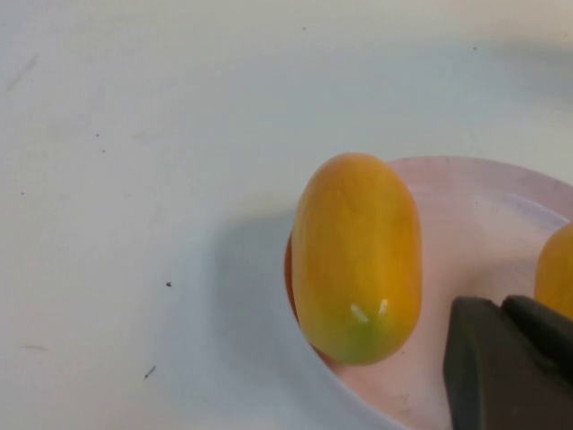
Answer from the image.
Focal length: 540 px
Find the depth of the spot at x=378, y=377. (in cm) Reply in plain English.
Answer:
The estimated depth of the spot at x=378, y=377 from the camera is 23.7 centimetres.
Does the gap between the lens and the pink plate at x=476, y=233 exceed 50 centimetres? Return a boolean.
Answer:
false
What's the depth to the spot at x=359, y=197, in cm? Reply in plain English.
Answer:
The range from the camera to the spot at x=359, y=197 is 21.1 centimetres.
